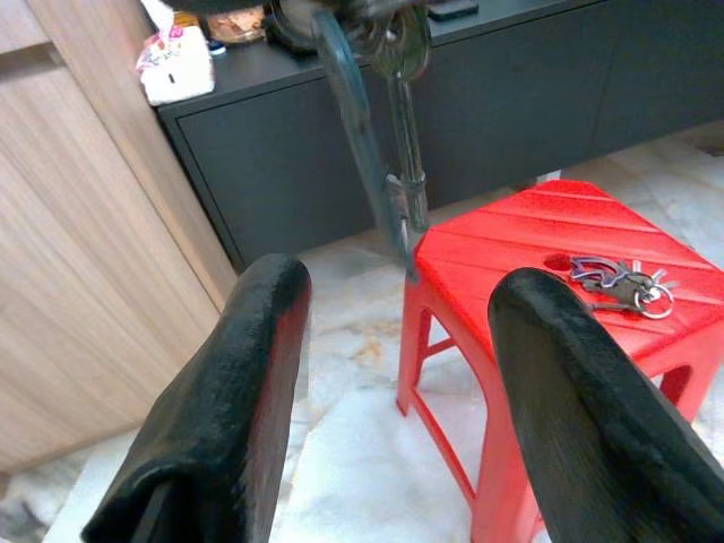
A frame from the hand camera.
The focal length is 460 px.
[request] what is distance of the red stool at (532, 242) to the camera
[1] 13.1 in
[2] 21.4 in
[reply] 2
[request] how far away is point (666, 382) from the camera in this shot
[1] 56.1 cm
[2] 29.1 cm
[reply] 1
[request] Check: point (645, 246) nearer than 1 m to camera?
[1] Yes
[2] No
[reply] 1
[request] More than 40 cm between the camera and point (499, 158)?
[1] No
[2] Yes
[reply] 2
